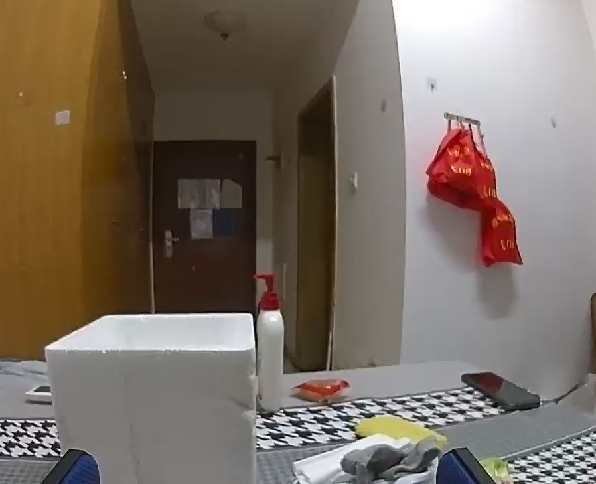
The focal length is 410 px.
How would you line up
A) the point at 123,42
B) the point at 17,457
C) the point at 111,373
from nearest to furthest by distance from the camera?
the point at 111,373, the point at 17,457, the point at 123,42

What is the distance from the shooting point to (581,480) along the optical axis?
0.324 m

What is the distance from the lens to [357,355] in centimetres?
205.2

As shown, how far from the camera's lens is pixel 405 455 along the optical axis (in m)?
0.345

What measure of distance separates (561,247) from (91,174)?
230.0cm

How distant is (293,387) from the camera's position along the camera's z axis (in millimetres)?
658

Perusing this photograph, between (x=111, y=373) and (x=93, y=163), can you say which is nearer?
(x=111, y=373)

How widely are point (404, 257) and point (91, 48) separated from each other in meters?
1.550

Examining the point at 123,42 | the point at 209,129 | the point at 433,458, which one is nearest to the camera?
the point at 433,458

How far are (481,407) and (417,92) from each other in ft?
4.705

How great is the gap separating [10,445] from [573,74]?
9.563 ft

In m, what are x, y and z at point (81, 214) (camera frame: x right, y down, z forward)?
(-0.818, -0.138, 1.418)

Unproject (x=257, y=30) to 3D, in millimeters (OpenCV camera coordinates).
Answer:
(-256, -1576, 2721)

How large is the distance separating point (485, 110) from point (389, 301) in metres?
1.031

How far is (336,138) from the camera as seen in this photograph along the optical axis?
7.855 ft

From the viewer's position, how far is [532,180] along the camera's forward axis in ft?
5.933

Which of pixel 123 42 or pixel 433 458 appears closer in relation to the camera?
pixel 433 458

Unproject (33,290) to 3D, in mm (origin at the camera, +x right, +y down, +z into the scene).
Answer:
(-1027, 142, 1351)

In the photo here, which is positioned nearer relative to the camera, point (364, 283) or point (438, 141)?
point (438, 141)

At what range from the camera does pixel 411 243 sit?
5.333 ft

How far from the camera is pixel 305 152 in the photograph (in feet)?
10.193

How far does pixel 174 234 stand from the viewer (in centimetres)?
394.0

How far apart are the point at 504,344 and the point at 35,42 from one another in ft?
8.270
